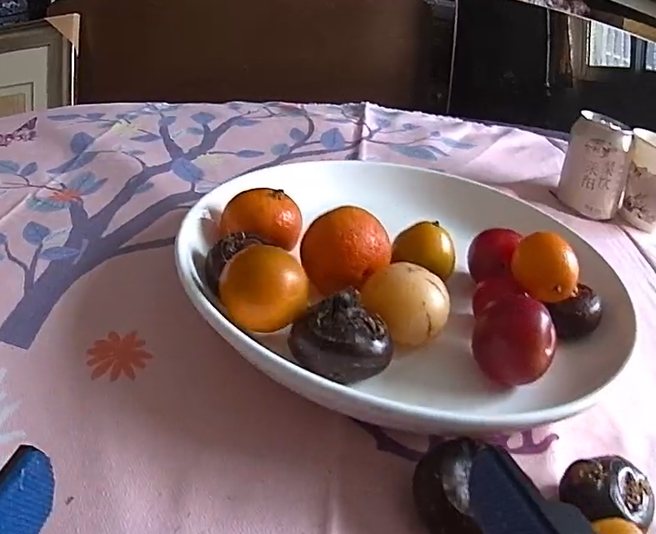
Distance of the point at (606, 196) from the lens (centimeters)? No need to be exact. Roughly 43 cm.
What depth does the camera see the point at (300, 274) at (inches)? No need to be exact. Roughly 9 in.
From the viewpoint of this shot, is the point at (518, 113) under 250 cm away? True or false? True.
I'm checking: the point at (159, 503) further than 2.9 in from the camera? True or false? True.
